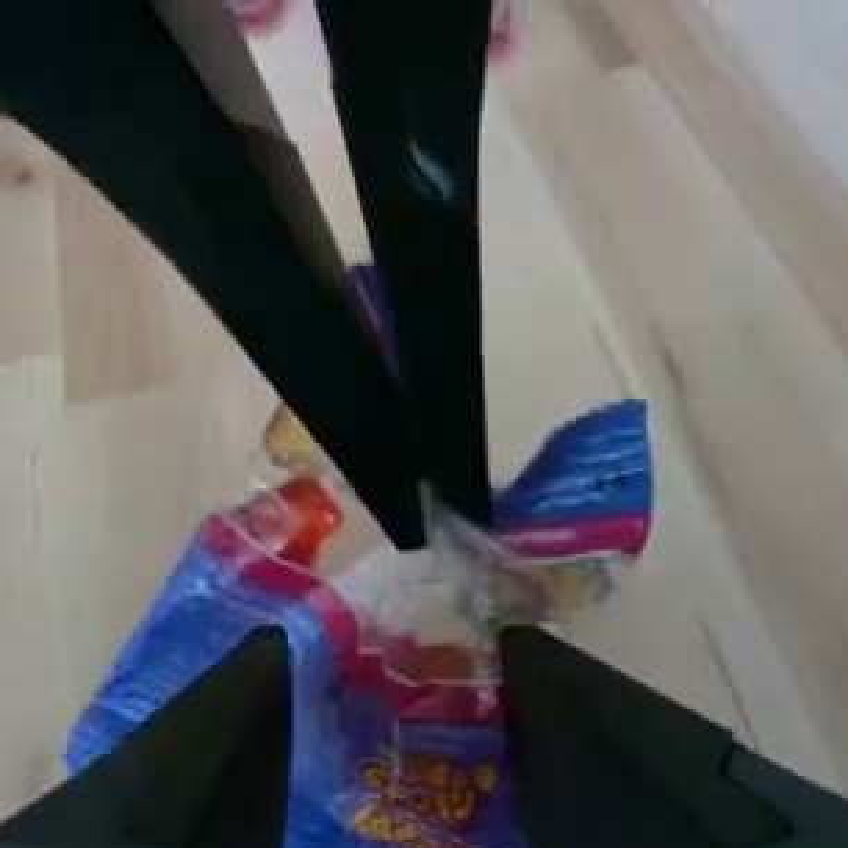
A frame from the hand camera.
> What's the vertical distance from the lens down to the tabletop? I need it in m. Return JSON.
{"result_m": 0.165}
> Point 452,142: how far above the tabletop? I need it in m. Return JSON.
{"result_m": 0.110}
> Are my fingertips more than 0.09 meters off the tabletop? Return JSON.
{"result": false}
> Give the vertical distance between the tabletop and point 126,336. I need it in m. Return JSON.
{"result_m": 0.000}
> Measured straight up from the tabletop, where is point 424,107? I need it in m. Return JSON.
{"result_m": 0.113}
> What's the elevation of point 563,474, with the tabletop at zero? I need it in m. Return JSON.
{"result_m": 0.077}
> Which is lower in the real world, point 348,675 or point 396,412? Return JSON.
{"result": "point 348,675"}
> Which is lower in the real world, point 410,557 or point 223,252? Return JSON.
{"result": "point 410,557"}
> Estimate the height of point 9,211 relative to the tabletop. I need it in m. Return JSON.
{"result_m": 0.000}
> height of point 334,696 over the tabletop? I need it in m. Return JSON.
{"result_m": 0.061}
